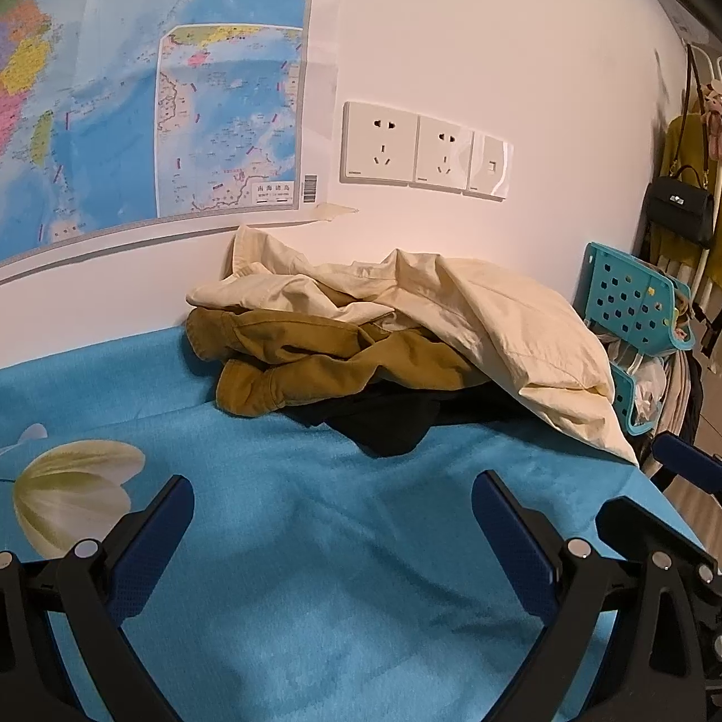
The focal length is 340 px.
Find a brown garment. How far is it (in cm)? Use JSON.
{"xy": [281, 359], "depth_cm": 26.2}
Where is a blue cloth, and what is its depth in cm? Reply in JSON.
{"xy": [331, 581], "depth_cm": 18.9}
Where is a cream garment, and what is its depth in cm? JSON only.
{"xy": [517, 329], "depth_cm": 24.7}
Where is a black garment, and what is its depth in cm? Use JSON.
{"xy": [387, 417], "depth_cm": 27.4}
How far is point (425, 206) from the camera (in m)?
0.423
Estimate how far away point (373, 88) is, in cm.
29.9
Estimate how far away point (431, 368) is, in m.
0.260
